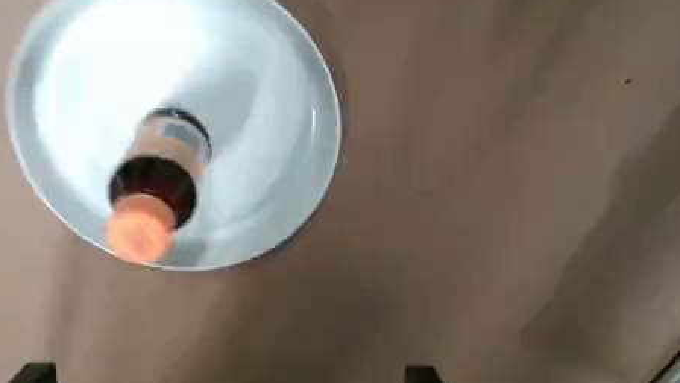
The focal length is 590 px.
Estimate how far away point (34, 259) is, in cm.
39.7
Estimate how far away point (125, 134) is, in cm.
34.7
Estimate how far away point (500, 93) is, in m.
0.336
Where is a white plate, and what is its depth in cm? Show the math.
Location: (149, 34)
Opposite edges: (14, 62), (335, 166)
Size in pixels = √((335 - 14)² + (166 - 62)²) = 337 px
True size ≈ 18.5 cm
Depth = focal length · true size / size in pixels = 590 · 18.5 / 337 = 32.4 cm
